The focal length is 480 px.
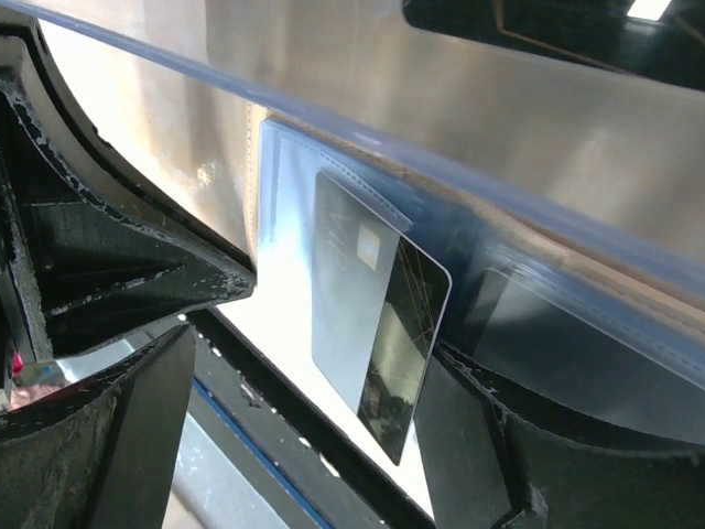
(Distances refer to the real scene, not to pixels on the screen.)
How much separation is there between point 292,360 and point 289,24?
0.465 ft

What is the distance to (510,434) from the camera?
0.076 metres

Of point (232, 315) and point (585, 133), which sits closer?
point (585, 133)

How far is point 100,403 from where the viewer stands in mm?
80

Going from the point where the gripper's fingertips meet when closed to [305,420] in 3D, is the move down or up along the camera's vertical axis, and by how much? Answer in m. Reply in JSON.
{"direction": "down", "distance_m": 0.061}

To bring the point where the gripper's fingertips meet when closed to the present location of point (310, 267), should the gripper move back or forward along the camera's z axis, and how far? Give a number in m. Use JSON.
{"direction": "forward", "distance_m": 0.020}

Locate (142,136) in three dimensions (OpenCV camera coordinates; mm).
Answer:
(-97, -59, 211)

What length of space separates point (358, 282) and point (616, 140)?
81mm

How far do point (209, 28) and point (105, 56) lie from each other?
0.082m

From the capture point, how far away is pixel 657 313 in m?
0.103

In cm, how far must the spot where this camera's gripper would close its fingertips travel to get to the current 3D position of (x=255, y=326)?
8.4

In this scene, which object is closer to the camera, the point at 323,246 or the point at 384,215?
the point at 384,215

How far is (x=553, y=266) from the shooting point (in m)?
0.113

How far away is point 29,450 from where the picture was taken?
0.057 m

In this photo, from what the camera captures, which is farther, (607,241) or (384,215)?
(384,215)

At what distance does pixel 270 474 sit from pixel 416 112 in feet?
0.849

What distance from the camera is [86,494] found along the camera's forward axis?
7.2 centimetres

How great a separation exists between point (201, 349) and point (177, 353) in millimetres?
174

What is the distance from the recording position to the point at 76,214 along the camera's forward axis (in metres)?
0.134

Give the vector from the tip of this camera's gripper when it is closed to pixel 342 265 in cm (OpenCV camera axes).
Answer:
(1.3, -2.1, 0.6)

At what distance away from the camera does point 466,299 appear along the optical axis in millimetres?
131

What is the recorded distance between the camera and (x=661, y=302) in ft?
0.332

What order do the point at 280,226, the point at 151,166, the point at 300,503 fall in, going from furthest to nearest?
the point at 300,503 > the point at 151,166 > the point at 280,226

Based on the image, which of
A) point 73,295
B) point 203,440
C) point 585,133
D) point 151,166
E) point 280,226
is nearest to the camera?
point 585,133

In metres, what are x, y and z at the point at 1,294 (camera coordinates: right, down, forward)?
(-0.100, 0.009, 0.127)

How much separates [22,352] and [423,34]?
0.150 metres

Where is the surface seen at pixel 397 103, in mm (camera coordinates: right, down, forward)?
(11, -40, 118)
